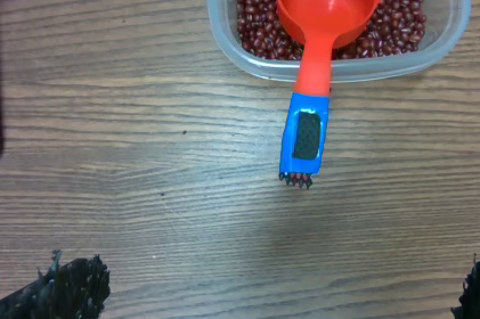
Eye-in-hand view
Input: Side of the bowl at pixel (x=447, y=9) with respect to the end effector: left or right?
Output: right
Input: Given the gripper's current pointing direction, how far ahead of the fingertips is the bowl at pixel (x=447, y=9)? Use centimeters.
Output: 17.8
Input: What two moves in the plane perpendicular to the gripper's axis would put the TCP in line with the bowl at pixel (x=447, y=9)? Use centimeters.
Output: 10.0 to the right, then 5.2 up
